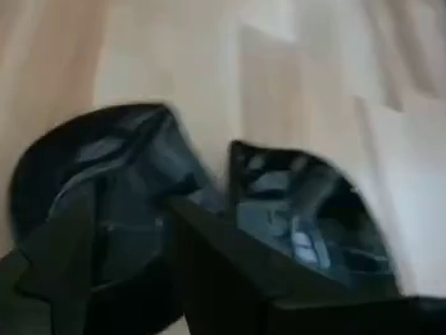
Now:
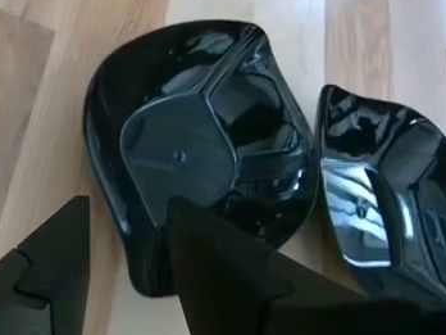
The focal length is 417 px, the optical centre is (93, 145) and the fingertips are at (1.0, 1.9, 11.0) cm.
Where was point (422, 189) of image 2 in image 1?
[325, 225]
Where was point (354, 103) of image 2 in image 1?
[258, 155]
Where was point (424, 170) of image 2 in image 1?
[323, 209]
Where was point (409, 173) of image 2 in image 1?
[311, 213]
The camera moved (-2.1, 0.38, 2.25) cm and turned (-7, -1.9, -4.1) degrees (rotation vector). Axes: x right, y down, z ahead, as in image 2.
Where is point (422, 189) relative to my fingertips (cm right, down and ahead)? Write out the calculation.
Same point in image 1: (325, 225)
Lens distortion: small
Without the rotation = (325, 225) rotated by (7, 1.9, 4.1) degrees = (334, 191)
Parallax in x = 334 − 422 = -88 px
Pixels from centre = 334 − 93 = 241 px
Depth = (focal length × move right − pixels from centre × move ahead) / parallax = (417 × (-2.1) − 241 × 2.25) / (-88) = (-875.7 − 542.25) / (-88) = -1417.95 / (-88) = 16.1 cm
Right of the camera ≈ 12.9 cm
Down from the camera ≈ 1.7 cm
From the fingertips = (right, down, depth) − fingertips = (12.9, 1.7, 16.1) − (1.0, 1.9, 11.0) = (11.9, -0.2, 5.1) cm
Between the fingers? no
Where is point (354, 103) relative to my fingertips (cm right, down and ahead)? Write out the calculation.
Same point in image 1: (258, 155)
Lens distortion: small
Without the rotation = (258, 155) rotated by (7, 1.9, 4.1) degrees = (275, 116)
Parallax in x = 275 − 354 = -79 px
Pixels from centre = 275 − 93 = 182 px
Depth = (focal length × move right − pixels from centre × move ahead) / parallax = (417 × (-2.1) − 182 × 2.25) / (-79) = (-875.7 − 409.5) / (-79) = -1285.2 / (-79) = 16.3 cm
Right of the camera = (x − centre x) × depth / focal length = (354 − 93) × 16.3 / 417 = 10.2 cm
Down from the camera = (y − centre y) × depth / focal length = (103 − 145) × 16.3 / 417 = -1.6 cm
From the fingertips = (right, down, depth) − fingertips = (10.2, -1.6, 16.3) − (1.0, 1.9, 11.0) = (9.2, -3.5, 5.3) cm
Between the fingers? no
